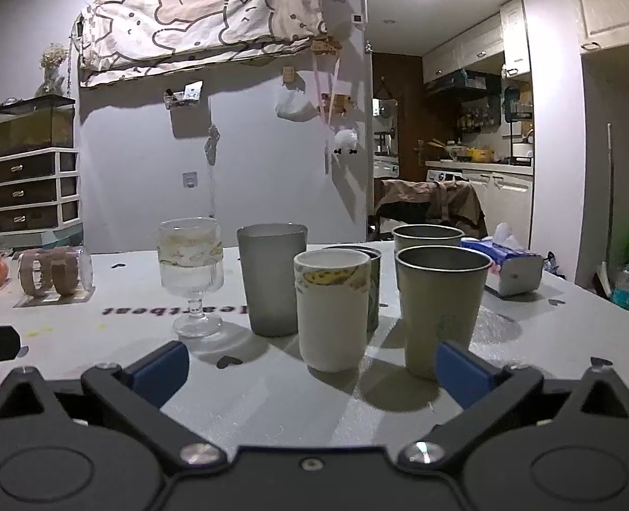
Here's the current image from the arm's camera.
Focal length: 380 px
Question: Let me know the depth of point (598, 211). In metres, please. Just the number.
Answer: 1.45

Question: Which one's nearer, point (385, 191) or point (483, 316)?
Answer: point (483, 316)

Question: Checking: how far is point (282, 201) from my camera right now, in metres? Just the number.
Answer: 1.38

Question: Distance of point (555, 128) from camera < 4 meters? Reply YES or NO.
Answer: YES.

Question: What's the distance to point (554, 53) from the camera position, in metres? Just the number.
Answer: 1.46

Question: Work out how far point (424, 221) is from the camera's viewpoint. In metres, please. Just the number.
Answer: 1.41

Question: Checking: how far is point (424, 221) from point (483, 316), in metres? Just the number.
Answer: 1.02

